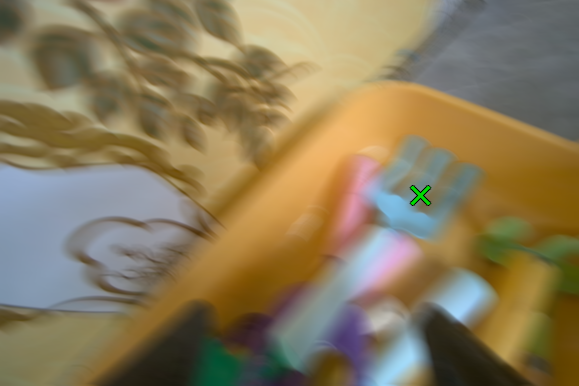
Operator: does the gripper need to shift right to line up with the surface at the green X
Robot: Yes
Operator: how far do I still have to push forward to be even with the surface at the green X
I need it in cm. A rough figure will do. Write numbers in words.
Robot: Twelve centimetres
